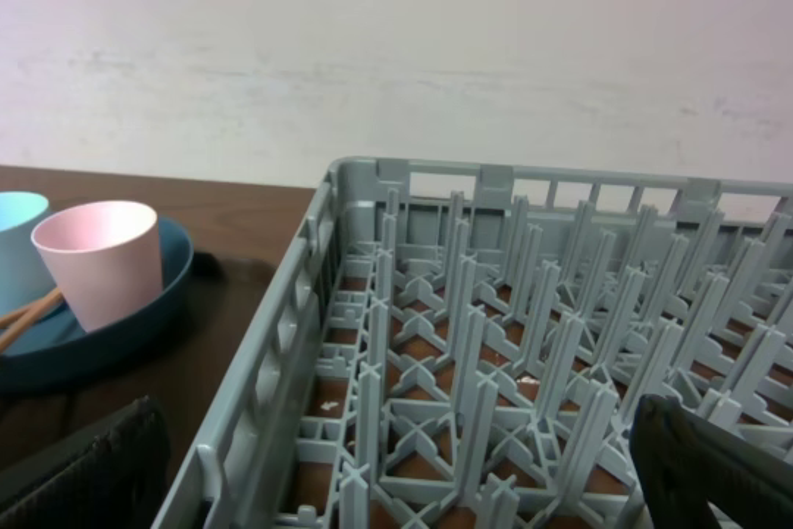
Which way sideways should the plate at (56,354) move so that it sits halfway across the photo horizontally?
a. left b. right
b.

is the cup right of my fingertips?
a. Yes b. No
b.

